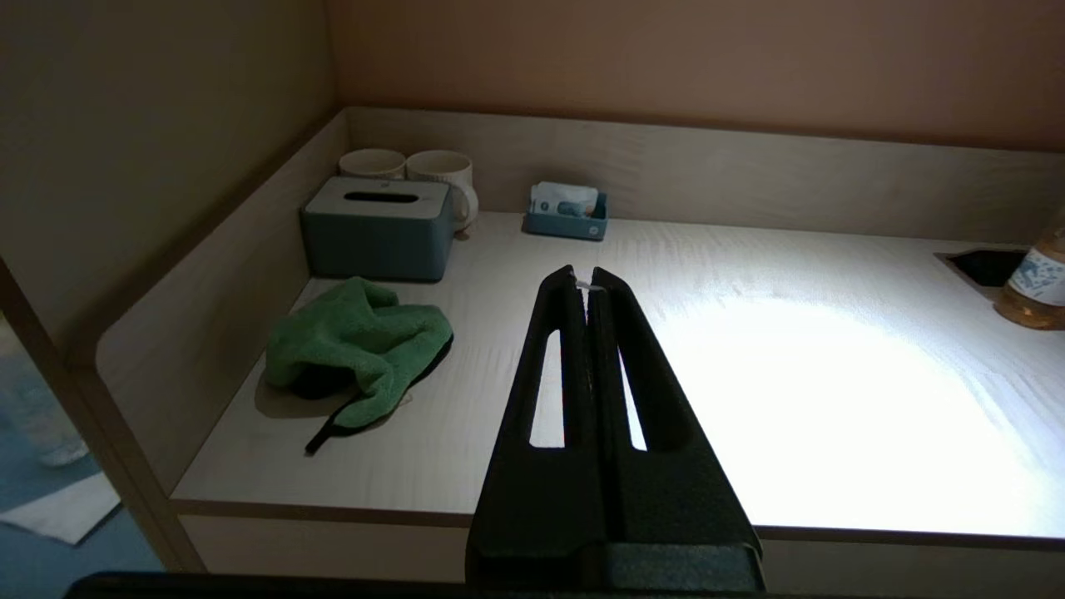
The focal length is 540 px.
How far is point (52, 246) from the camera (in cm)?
31.1
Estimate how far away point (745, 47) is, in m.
0.71
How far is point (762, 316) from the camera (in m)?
0.66
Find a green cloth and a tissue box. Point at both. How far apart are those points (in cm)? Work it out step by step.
Green cloth: pixel (371, 335), depth ≈ 50.3 cm
Tissue box: pixel (556, 225), depth ≈ 77.8 cm
Difference in the image plane ≈ 23.3 cm
Depth difference = 77.8 − 50.3 = 27.5 cm
Straight-line distance = √(difference in the image plane² + depth difference²) = √(23.3² + 27.5²) = 36.0 cm
